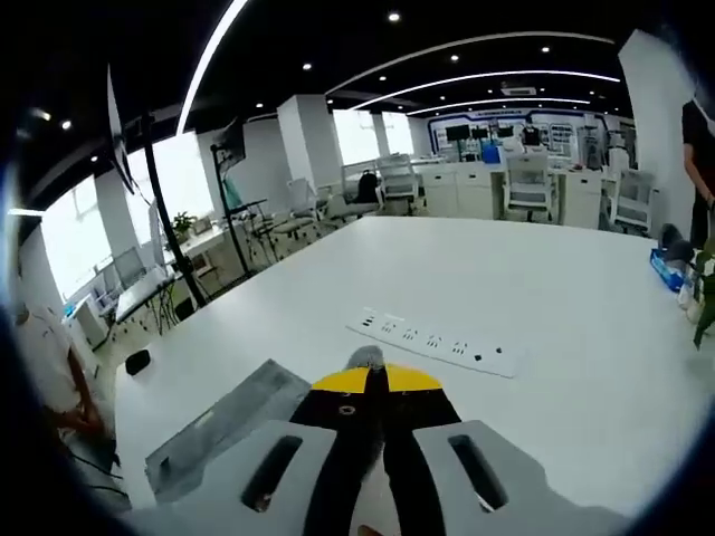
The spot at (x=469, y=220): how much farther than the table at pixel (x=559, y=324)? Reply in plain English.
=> About 50.4 cm.
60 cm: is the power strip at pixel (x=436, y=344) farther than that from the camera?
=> No.
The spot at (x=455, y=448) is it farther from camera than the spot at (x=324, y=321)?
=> No.
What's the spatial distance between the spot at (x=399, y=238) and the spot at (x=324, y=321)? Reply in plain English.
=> Looks like 41.3 cm.
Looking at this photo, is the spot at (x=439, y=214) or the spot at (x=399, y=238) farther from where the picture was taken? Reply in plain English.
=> The spot at (x=439, y=214) sits farther back.
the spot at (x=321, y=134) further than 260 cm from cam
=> Yes.
